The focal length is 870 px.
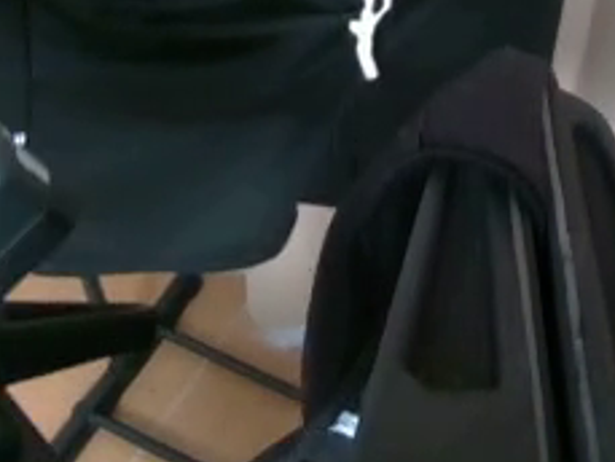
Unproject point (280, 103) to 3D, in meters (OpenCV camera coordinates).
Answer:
(-0.018, -0.100, 0.693)

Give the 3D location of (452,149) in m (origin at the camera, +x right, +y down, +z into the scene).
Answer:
(0.018, -0.010, 0.109)

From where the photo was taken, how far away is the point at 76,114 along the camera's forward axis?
638 mm

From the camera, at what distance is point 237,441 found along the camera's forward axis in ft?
4.489

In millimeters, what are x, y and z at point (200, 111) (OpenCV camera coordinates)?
(-78, -91, 679)

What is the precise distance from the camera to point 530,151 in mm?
105

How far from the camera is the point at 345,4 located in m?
0.591

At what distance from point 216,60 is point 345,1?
110 mm

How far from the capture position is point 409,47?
67.2 cm

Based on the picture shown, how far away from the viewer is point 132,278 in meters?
1.524

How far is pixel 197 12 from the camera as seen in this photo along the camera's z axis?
54.1 cm

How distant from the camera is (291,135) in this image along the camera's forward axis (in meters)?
0.715

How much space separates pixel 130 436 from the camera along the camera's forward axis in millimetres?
1380
